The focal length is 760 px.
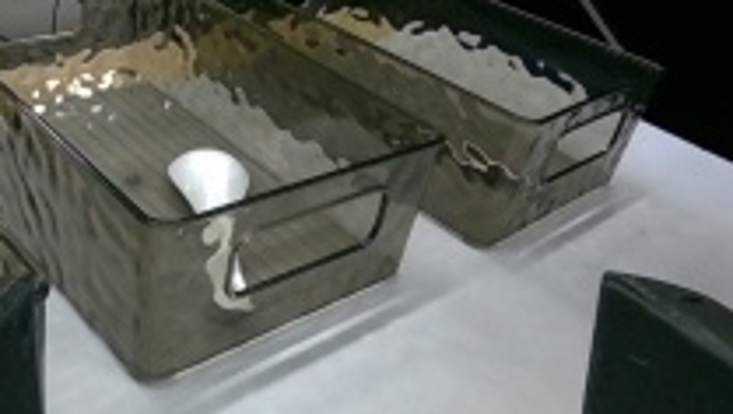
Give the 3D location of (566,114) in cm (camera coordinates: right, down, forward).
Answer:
(9.6, -4.5, 39.7)

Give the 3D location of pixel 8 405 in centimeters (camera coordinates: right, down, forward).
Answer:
(-4.2, 2.3, 8.4)

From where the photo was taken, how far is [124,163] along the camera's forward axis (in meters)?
0.406

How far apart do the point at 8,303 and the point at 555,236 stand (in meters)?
0.390

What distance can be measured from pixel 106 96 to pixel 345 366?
25.6 centimetres

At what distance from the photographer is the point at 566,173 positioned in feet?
1.455

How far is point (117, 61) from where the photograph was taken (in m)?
0.486

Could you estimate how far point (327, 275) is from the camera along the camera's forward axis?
1.078ft

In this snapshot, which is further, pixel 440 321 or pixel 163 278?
pixel 440 321

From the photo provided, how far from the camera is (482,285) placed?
38.9 cm

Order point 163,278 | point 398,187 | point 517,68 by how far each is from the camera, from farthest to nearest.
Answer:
1. point 517,68
2. point 398,187
3. point 163,278

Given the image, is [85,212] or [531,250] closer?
[85,212]

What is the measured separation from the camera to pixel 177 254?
25.1 cm

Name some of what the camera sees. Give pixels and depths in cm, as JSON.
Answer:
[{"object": "white spoon", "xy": [205, 177], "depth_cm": 37.8}]

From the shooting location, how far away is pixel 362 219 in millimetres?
390

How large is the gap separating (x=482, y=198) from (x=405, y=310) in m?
0.083

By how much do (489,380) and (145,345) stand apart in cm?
14.9

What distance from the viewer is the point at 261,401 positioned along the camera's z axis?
0.289 m
